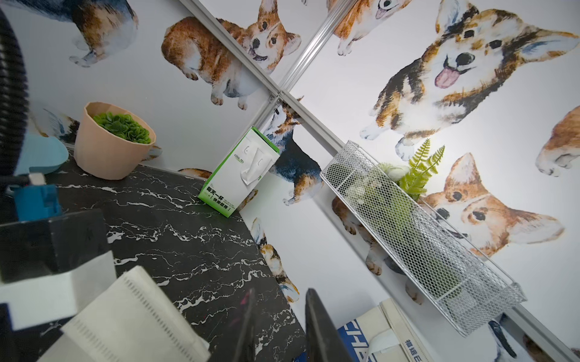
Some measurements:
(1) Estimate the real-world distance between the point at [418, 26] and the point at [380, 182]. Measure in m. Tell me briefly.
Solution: Approximately 0.466 meters.
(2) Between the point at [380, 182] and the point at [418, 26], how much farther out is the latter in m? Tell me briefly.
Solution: Roughly 0.134 meters.
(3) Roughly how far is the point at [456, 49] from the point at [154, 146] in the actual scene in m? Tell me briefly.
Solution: Around 0.883 meters, point to point.
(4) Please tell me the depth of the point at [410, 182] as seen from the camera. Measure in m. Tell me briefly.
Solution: I'd estimate 0.410 meters.
